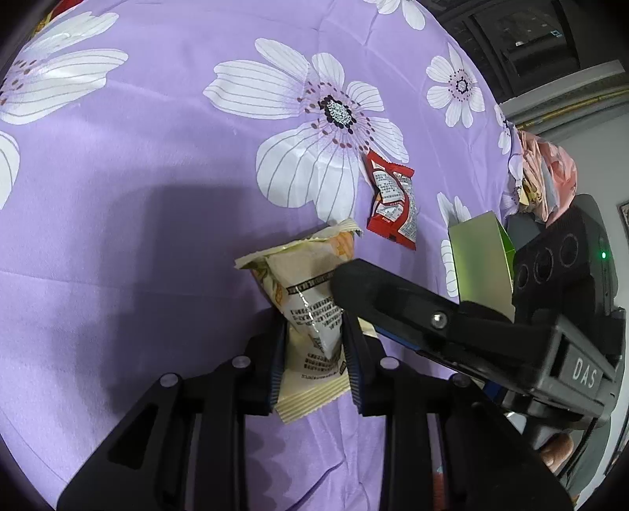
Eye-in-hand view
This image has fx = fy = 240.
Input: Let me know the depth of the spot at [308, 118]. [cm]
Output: I'd say 17.4cm.
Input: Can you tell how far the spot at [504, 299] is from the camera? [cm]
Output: The camera is 21.0cm from the spot at [504, 299].
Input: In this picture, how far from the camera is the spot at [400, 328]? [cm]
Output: It's 7.4cm away.
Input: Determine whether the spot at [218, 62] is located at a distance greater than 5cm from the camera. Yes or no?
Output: yes
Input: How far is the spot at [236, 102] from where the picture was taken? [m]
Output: That's 0.133m.
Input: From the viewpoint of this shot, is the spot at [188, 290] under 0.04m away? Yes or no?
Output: no
